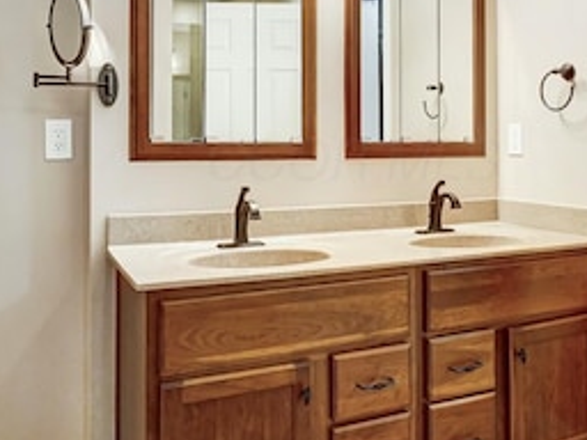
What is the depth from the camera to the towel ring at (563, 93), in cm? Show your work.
Opposite edges: (560, 64), (559, 114)
True size across the view ≈ 17.8 cm
Apparent size = √((560 - 559)² + (114 - 64)²) = 50 px
Focal length ≈ 680 px
Depth = focal length × true size / apparent size = 680 × 17.8 / 50 = 242.1 cm
